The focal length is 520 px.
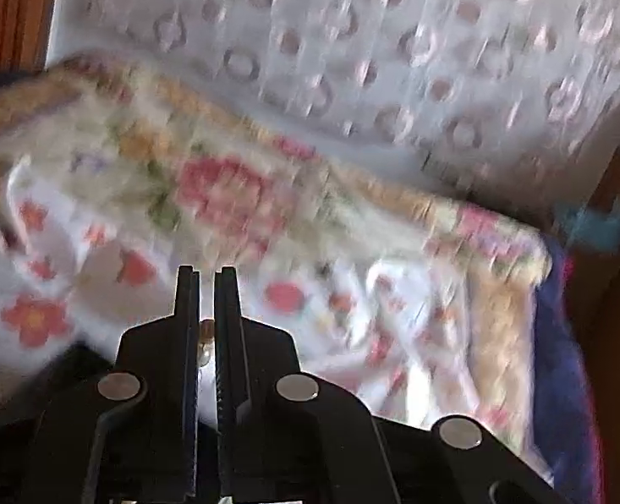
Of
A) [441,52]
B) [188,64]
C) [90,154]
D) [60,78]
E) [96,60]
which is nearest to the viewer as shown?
[90,154]

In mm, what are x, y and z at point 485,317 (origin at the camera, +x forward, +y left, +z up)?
(1047, -369, -146)

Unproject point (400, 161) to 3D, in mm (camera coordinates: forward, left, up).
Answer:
(2093, -374, 355)

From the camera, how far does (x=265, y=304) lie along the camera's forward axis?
86.1cm

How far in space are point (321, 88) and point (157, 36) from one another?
720 millimetres

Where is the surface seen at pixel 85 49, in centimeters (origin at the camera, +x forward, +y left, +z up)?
(202.9, 98.7, 88.7)

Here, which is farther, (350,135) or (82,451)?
(350,135)

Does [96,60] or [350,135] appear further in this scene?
[350,135]

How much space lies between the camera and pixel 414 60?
1.859m

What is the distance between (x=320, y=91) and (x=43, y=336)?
179.6 cm

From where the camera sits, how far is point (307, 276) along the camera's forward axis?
3.151 ft

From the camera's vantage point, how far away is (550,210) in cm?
200.2

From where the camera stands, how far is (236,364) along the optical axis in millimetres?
92

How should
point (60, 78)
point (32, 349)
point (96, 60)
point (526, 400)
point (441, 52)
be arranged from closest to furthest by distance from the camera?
point (32, 349), point (526, 400), point (60, 78), point (96, 60), point (441, 52)

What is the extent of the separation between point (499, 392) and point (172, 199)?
724 mm

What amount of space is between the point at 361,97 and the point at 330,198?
90.5cm

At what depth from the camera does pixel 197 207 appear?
100.3 cm

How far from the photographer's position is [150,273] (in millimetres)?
723

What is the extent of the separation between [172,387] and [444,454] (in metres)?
0.046

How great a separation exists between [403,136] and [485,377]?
1319 mm

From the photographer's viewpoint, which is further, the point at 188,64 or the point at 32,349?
the point at 188,64

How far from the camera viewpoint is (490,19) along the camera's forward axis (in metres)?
1.714

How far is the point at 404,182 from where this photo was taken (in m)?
2.137
